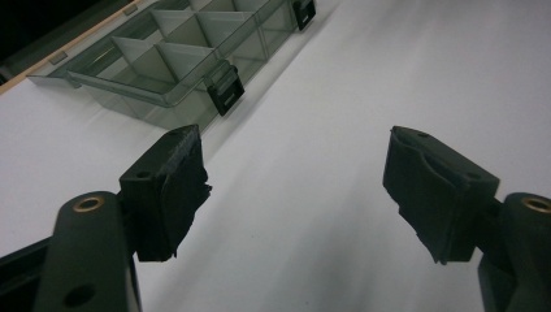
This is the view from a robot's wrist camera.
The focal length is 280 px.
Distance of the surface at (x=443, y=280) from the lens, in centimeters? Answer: 11.1
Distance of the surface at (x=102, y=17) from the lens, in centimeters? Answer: 156.2
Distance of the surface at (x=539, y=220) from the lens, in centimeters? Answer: 6.3
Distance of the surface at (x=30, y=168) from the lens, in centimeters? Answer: 22.3
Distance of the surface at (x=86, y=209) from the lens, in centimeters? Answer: 6.8
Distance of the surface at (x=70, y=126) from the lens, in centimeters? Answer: 24.9
